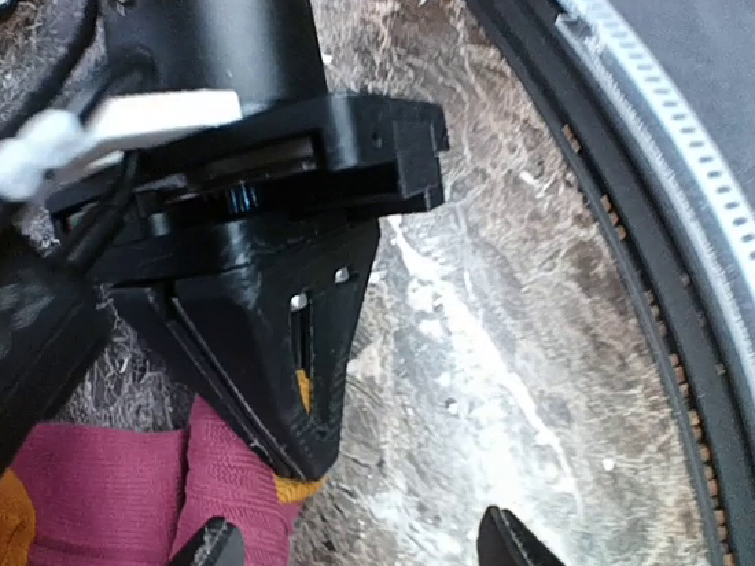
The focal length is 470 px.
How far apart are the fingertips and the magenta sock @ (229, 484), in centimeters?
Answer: 5.1
